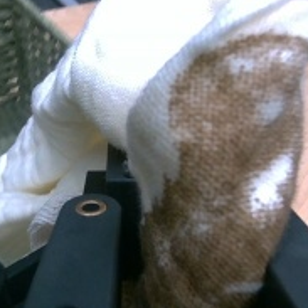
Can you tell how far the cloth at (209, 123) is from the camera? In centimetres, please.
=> 5.7 cm
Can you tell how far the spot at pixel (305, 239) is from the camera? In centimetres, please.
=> 7.0 cm
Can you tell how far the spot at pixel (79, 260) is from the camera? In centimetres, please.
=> 6.2 cm
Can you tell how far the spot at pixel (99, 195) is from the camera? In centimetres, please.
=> 8.1 cm
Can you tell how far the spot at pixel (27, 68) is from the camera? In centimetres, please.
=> 30.7 cm
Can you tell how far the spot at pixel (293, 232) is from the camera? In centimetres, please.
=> 7.2 cm
